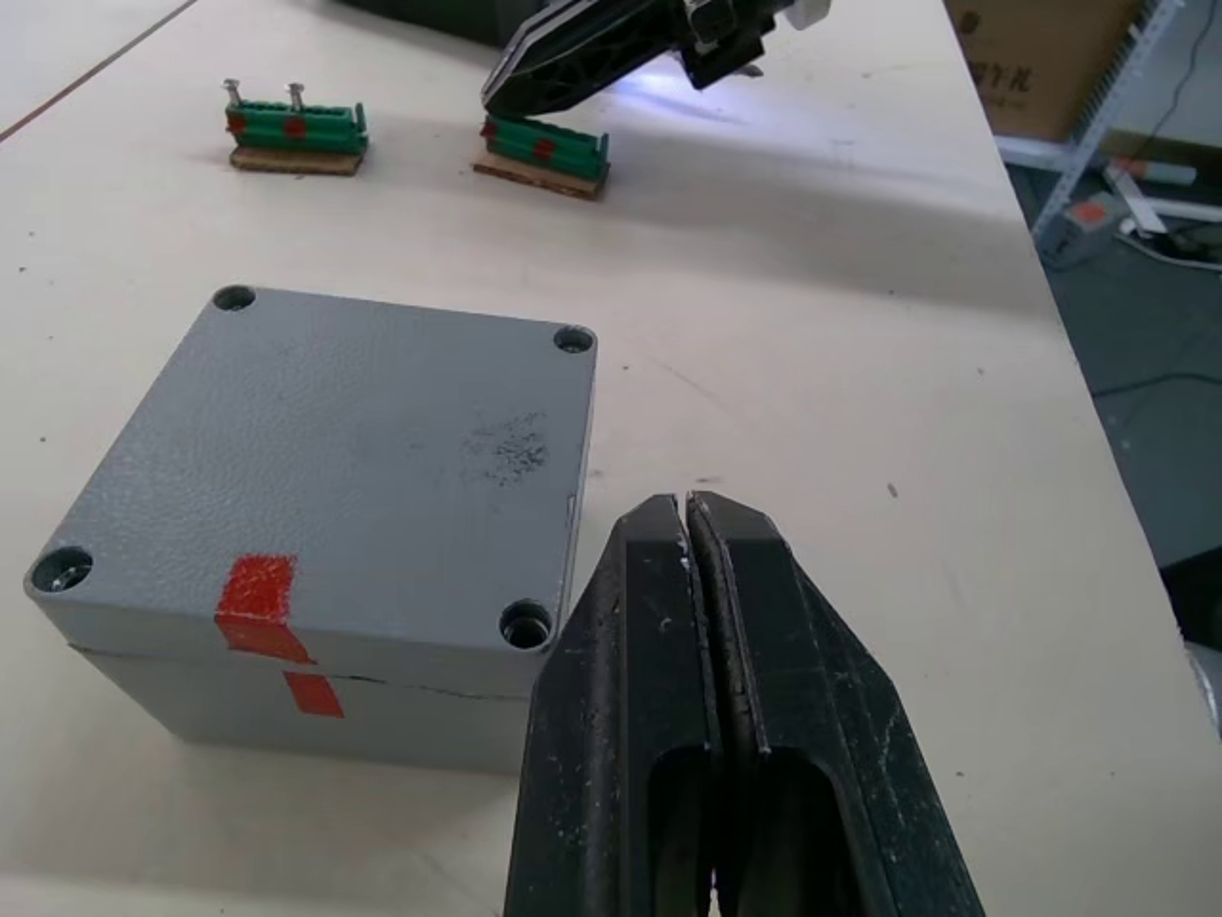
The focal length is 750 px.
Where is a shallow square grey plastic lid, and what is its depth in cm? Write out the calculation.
Position in the image: (365, 449)
Edges: (78, 496), (573, 555)
Size in pixels = √((573 - 78)² + (555 - 496)²) = 499 px
Real size ≈ 7.6 cm
Distance = focal length · real size / size in pixels = 750 · 7.6 / 499 = 11.4 cm
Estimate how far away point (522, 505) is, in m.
0.12
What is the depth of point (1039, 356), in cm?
24.9
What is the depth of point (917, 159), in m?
0.33
